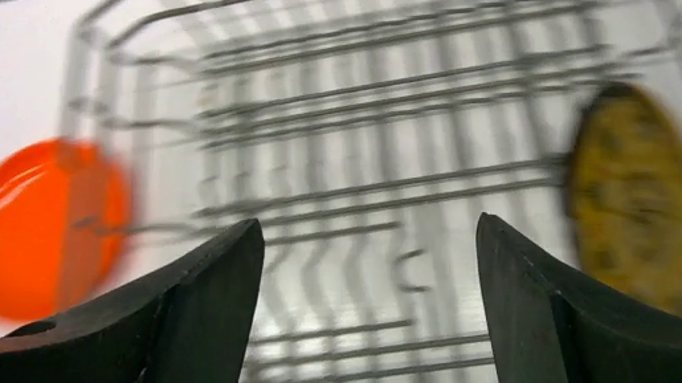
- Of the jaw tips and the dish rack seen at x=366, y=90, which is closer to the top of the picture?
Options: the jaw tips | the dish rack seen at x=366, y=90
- the dish rack seen at x=366, y=90
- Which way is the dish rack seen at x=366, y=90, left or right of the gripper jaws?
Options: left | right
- left
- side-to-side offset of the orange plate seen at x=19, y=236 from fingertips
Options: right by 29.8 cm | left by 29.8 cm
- left by 29.8 cm
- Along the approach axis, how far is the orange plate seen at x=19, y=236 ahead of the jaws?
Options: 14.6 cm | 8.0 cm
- 14.6 cm
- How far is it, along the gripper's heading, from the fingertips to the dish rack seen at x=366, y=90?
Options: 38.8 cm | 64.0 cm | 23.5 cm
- 23.5 cm
